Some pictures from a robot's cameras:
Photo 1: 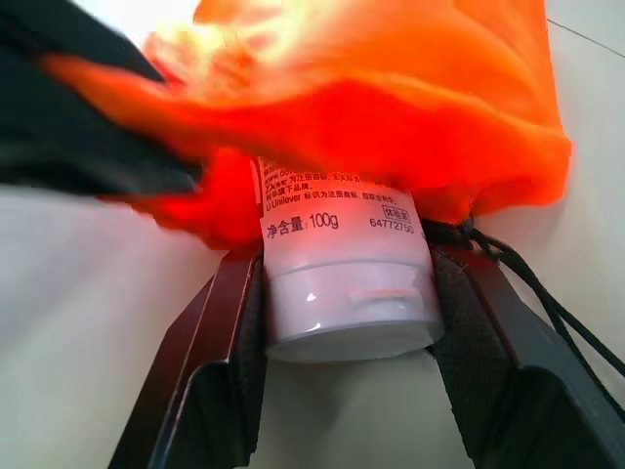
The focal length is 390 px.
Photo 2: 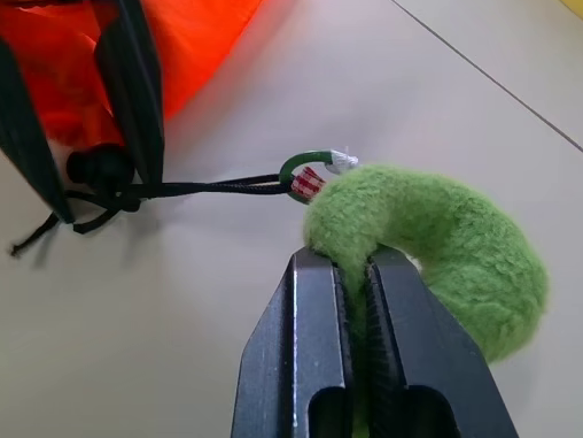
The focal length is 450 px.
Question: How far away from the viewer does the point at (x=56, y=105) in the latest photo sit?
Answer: Estimated at 14.8 centimetres.

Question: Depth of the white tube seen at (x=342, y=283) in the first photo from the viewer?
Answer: About 7.1 centimetres from the camera.

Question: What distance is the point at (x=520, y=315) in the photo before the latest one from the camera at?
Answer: It's 6.3 centimetres away.

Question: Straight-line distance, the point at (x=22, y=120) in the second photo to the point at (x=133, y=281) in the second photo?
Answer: It's about 5.5 centimetres.

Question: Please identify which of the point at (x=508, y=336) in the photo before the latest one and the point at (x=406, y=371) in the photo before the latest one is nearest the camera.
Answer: The nearer one is the point at (x=508, y=336) in the photo before the latest one.

